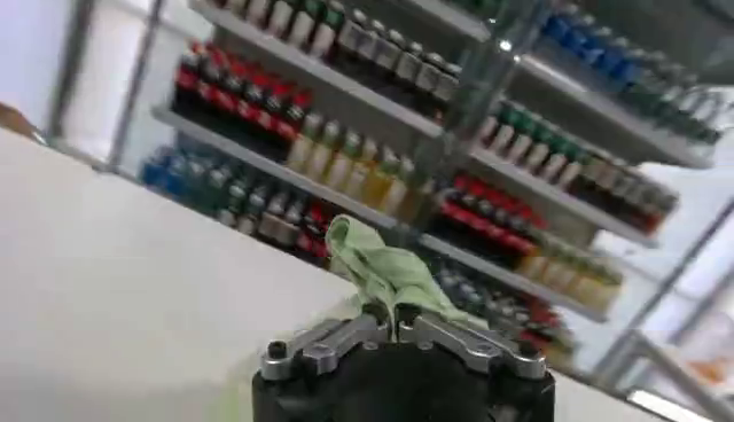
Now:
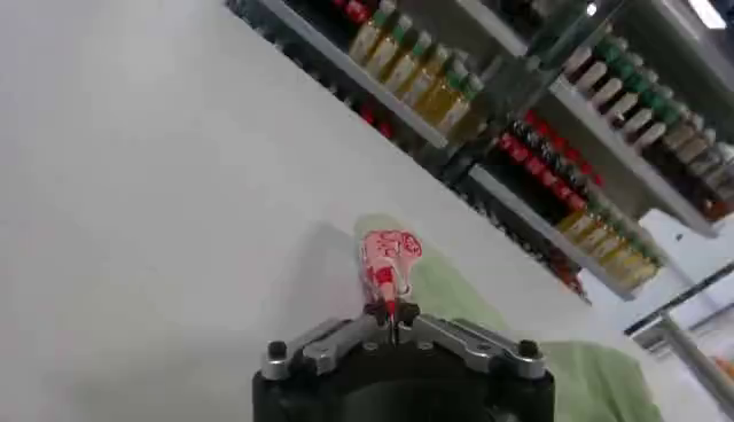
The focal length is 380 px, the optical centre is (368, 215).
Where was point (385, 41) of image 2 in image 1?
[319, 149]
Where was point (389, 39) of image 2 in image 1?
[321, 147]
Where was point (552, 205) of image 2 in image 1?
[504, 254]
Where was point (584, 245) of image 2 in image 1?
[546, 281]
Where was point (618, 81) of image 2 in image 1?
[526, 137]
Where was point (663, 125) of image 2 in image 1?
[577, 164]
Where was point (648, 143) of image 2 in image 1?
[570, 181]
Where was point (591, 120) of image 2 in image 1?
[513, 174]
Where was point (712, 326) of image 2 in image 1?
[700, 321]
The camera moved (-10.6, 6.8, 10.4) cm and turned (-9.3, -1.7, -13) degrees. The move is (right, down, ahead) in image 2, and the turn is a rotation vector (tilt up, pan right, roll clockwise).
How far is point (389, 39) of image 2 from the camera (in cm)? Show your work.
Same point in image 1: (321, 147)
Lens distortion: small
Without the rotation = (321, 147) rotated by (9.3, 1.7, 13) degrees = (355, 74)
Shift in y = 74 − 39 = 35 px
Pixels from centre = 74 − 215 = -141 px
Depth = (focal length × move down − pixels from centre × move ahead) ÷ shift = (380 × 6.8 − (-141) × 10.4) ÷ 35 = (2584 − (-1466.4)) ÷ 35 = 4050.4 ÷ 35 = 115.7 cm
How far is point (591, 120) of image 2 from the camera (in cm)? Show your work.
Same point in image 1: (513, 174)
Lens distortion: small
Without the rotation = (513, 174) rotated by (9.3, 1.7, 13) degrees = (543, 146)
Shift in x = 543 − 591 = -48 px
Pixels from centre = 543 − 368 = 175 px
Depth = (focal length × move right − pixels from centre × move ahead) ÷ shift = (380 × (-10.6) − 175 × 10.4) ÷ (-48) = (-4028 − 1820) ÷ (-48) = -5848 ÷ (-48) = 121.8 cm
